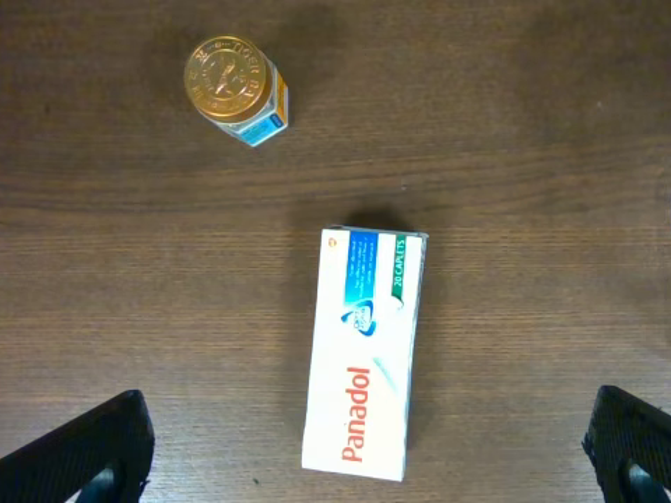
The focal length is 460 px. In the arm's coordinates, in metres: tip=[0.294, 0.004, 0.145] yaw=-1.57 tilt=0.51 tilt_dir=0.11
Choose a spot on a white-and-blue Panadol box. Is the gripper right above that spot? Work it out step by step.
White-and-blue Panadol box: pixel (365, 354)
Spot straight below the gripper: (387, 336)
Error right in the image ≈ -0.011 m
Error up in the image ≈ -0.009 m
Image right, in the arm's axes = (cos(yaw), sin(yaw)) = (cos(-1.57), sin(-1.57)) = (0.001, -1.000)
Image up, in the arm's axes = (-sin(yaw), cos(yaw)) = (1.000, 0.001)
Move = error right × image right + error up × image up = -0.011 × (0.001, -1.000) + (-0.009) × (1.000, 0.001) = (-0.009, 0.011) m
New position = tip + move = (0.294, 0.004) + (-0.009, 0.011) = (0.285, 0.015) m
Distance to move = √((-0.009)² + 0.011²) = 0.014 m
Lined up (within 0.02 m)? 0.014 < 0.02, so yes
